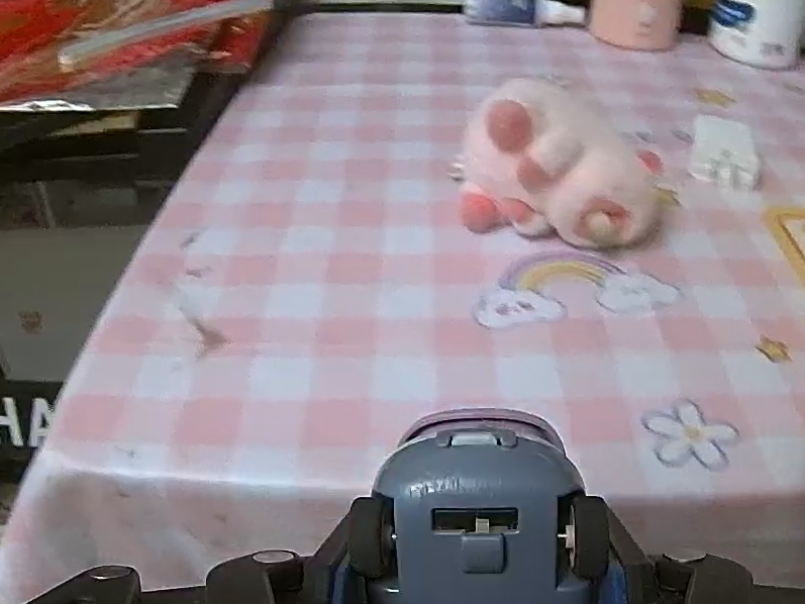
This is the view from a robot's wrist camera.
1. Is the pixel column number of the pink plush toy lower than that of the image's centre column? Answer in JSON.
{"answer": "no"}
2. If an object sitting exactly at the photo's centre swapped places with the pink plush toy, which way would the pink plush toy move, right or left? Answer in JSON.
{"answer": "left"}
